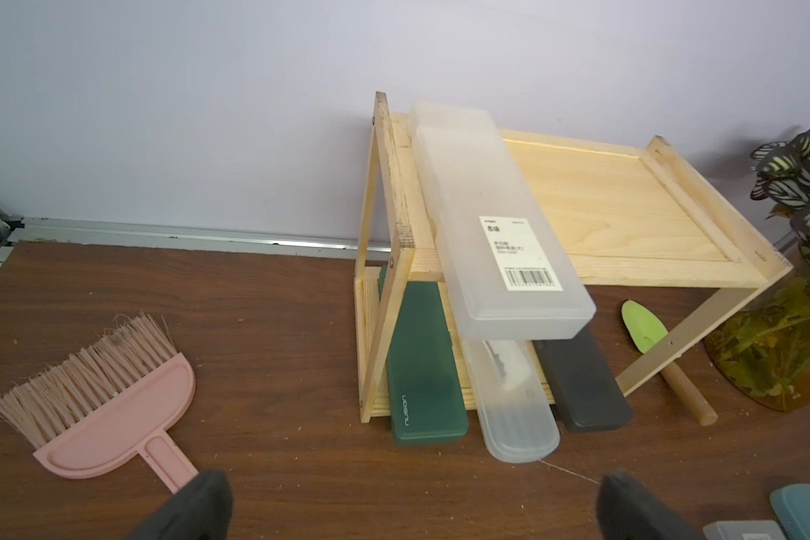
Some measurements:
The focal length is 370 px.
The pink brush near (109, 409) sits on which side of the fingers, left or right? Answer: left
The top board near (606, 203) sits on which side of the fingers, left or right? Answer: right
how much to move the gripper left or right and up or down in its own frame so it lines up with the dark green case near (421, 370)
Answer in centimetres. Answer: right by 0.5 centimetres, then down by 16.2 centimetres
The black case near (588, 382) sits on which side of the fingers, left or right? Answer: right
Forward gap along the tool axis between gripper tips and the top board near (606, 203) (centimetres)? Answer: 24.1 centimetres
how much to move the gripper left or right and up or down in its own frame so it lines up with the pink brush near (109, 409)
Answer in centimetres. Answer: left by 27.0 centimetres, then down by 16.1 centimetres
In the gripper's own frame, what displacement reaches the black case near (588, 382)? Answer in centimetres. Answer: right by 18.8 centimetres, then down by 19.6 centimetres, then forward by 24.0 centimetres
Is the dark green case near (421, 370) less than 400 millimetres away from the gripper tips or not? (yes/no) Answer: yes
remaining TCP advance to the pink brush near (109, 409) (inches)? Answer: 6.8 inches
